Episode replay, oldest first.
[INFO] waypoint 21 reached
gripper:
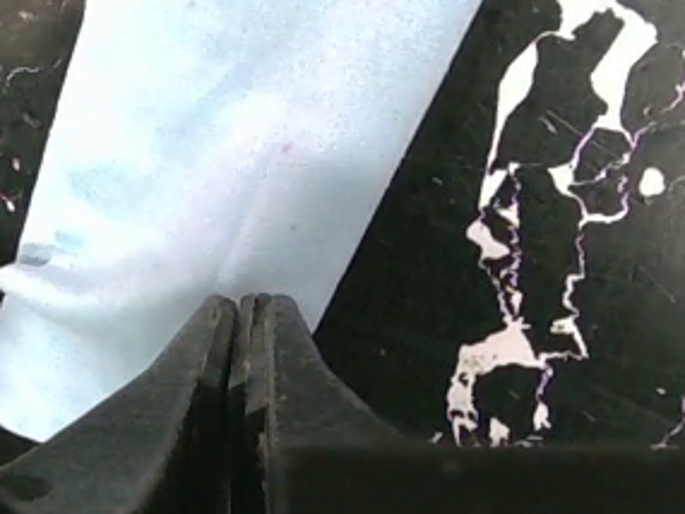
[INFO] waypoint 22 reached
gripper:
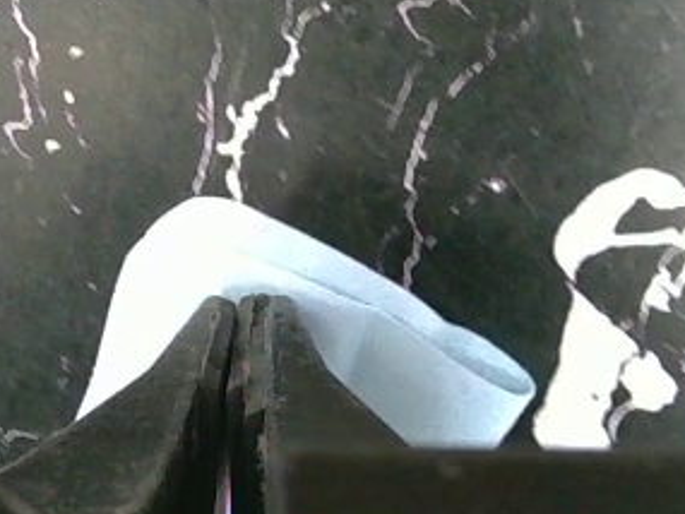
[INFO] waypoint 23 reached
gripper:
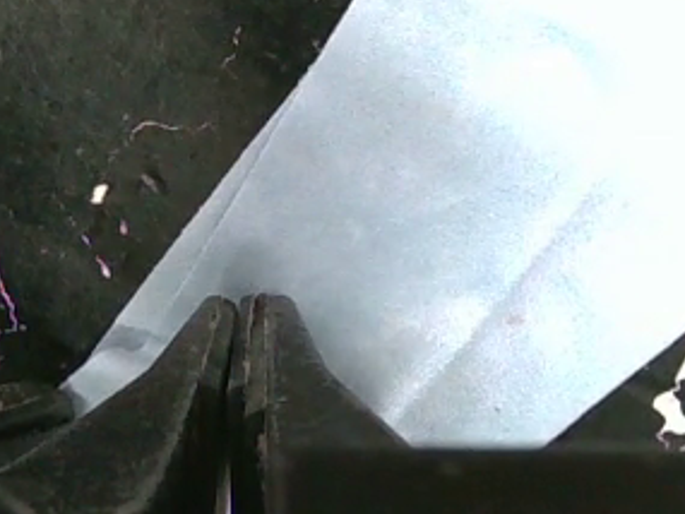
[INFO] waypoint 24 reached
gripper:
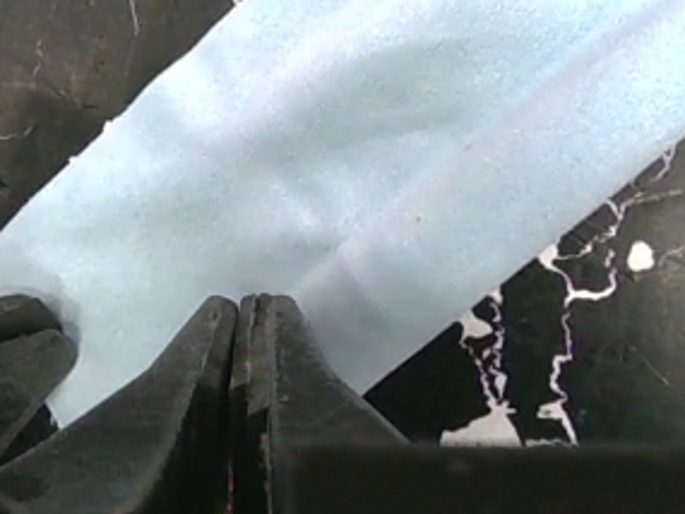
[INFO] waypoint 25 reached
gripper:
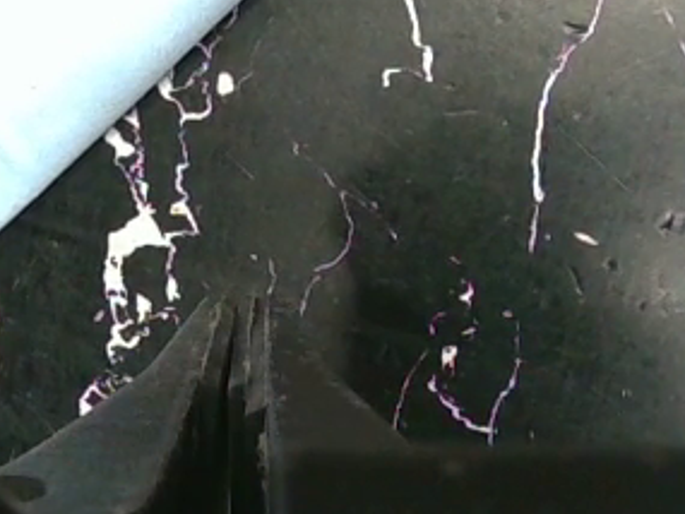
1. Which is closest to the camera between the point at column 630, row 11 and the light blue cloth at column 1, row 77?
the point at column 630, row 11
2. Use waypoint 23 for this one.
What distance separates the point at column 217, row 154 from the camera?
14.3 centimeters
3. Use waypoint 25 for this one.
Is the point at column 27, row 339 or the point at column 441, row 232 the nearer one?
the point at column 441, row 232
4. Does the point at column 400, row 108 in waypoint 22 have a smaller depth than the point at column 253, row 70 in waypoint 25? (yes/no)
yes
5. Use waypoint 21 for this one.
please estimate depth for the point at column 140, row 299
17.8 centimeters
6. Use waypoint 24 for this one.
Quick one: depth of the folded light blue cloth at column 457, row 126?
14.8 centimeters
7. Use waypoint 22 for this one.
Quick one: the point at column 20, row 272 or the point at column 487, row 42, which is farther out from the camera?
the point at column 20, row 272
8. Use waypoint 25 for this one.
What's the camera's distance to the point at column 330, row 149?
19.4 centimeters
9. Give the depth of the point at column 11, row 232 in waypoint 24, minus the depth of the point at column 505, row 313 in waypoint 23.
2.8 centimeters
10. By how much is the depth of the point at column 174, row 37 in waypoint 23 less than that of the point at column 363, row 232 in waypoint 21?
2.7 centimeters
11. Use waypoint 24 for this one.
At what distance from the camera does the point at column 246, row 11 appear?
15.1 centimeters
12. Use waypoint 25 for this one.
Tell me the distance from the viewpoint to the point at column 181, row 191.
20.4 centimeters
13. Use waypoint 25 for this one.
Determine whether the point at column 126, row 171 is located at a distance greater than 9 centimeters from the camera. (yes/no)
yes
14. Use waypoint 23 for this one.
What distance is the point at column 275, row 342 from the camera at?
11.8 centimeters
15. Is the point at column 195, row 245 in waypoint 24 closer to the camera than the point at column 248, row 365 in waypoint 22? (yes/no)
no
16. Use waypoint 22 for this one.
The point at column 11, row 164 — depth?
15.9 centimeters
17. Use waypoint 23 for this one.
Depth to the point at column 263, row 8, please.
13.3 centimeters
